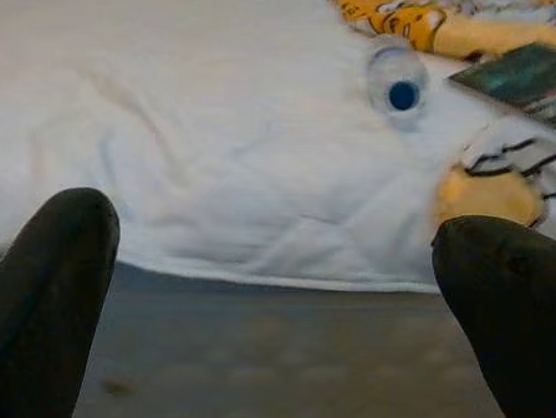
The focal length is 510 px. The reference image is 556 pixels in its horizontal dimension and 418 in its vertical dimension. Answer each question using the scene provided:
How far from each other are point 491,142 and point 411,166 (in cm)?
7.7

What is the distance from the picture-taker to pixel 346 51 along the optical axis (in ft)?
2.536

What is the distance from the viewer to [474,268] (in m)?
0.092

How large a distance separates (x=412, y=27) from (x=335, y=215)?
1.418 feet

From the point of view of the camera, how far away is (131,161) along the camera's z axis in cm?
49.4

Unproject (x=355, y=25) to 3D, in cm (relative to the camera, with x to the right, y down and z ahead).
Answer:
(12.9, -31.0, 85.7)

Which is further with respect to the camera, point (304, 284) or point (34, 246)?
point (304, 284)

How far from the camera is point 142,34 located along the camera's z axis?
84.2 cm

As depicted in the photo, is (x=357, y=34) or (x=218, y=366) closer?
(x=218, y=366)

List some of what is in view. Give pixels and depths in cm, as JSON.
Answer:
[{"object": "blue cap", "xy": [402, 96], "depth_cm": 52.1}]

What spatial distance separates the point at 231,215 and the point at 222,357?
140 mm

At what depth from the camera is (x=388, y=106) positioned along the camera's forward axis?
53.1 cm

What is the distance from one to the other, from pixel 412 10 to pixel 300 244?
0.507 metres

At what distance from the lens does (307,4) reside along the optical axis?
102.4cm

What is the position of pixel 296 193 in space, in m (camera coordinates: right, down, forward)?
(0.016, -0.014, 0.474)

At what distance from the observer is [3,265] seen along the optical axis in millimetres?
70

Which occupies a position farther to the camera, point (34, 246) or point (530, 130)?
point (530, 130)

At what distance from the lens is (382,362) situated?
499mm
